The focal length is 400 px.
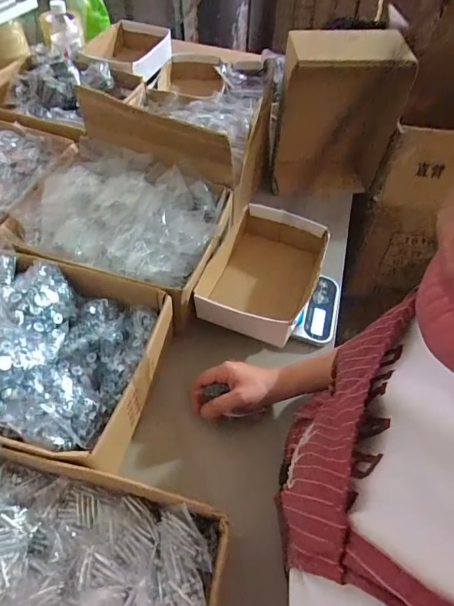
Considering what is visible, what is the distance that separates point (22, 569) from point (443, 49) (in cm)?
139.7

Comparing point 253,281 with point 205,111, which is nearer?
point 253,281

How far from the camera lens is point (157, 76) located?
43.98 inches

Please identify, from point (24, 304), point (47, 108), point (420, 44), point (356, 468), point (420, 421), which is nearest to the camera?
point (420, 421)

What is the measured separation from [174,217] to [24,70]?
2.131 ft

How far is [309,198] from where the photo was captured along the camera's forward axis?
905 millimetres

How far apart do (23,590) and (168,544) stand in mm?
141

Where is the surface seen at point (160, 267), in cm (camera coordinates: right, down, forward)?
(-10.1, -5.3, 61.0)

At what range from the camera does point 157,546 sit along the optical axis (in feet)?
1.400

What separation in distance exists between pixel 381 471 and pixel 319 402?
0.258 metres

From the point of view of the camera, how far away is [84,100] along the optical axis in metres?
0.658

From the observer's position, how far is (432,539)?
6.84 inches

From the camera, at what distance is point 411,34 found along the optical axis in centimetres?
101.4

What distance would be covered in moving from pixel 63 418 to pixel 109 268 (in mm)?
235

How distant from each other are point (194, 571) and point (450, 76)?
1.357 metres

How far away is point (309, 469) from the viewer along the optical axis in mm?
309

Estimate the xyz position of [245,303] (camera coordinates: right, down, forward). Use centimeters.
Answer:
(3.2, 0.0, 69.3)

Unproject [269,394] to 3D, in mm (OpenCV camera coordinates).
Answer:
(59, 128, 566)

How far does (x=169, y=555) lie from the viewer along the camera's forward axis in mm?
410

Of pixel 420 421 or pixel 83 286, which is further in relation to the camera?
pixel 83 286

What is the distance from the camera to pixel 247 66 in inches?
44.91

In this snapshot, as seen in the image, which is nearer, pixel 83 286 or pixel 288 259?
pixel 83 286

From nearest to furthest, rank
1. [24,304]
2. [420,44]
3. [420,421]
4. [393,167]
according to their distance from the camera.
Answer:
1. [420,421]
2. [24,304]
3. [393,167]
4. [420,44]
